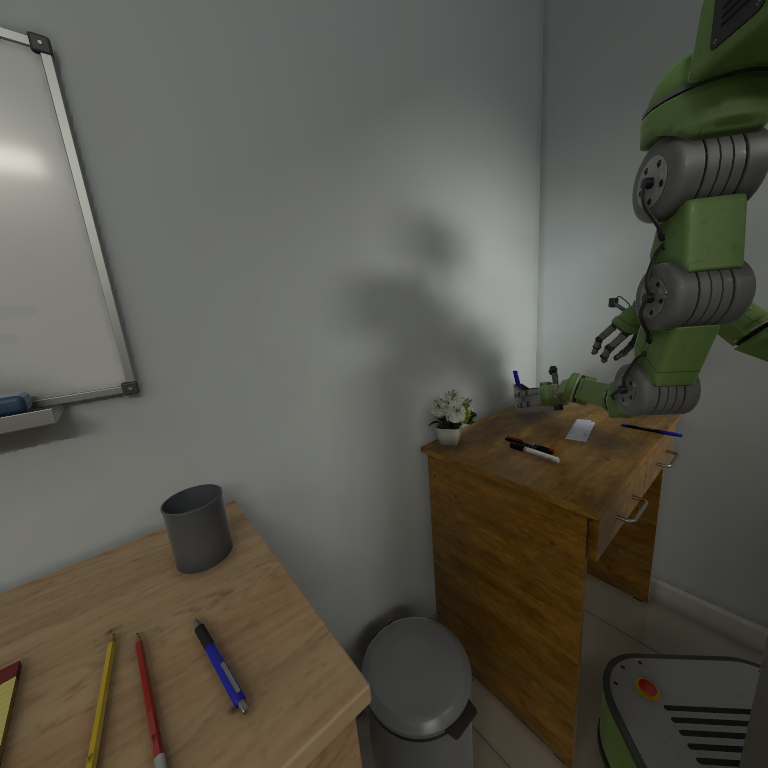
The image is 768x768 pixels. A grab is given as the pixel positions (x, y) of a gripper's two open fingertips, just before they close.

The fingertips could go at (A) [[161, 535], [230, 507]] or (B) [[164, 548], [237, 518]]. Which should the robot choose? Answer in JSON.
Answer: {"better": "A", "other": "slips"}

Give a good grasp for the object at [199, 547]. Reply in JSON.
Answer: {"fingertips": [[160, 529], [229, 504]]}

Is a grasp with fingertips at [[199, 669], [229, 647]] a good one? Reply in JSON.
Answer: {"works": true}

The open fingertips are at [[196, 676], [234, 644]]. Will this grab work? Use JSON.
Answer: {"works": true}

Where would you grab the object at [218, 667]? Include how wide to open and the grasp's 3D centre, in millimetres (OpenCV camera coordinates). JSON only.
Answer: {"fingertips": [[200, 675], [233, 650]], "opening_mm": 33, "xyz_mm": [-173, 288, 338]}

